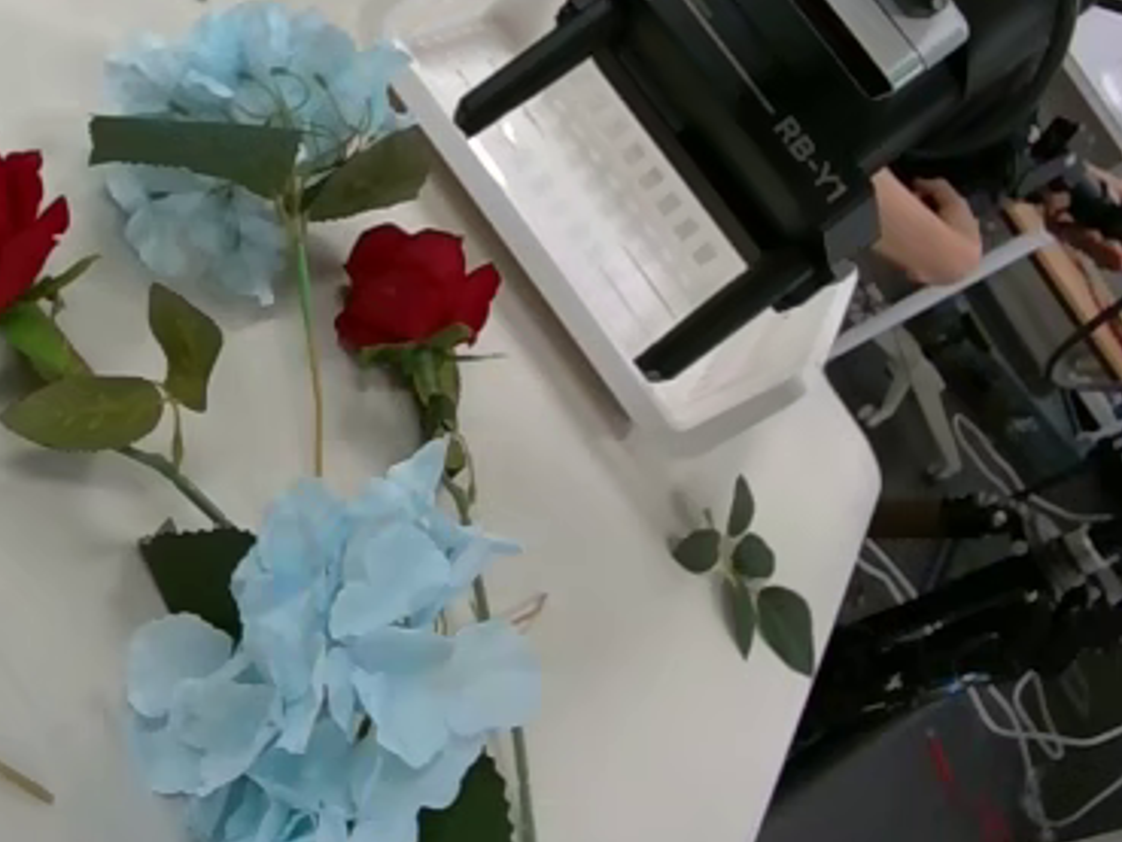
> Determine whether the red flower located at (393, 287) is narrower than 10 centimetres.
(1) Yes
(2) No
1
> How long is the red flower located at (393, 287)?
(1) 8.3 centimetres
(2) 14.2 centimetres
1
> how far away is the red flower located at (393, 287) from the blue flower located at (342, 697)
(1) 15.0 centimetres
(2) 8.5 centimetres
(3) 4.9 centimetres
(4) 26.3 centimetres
4
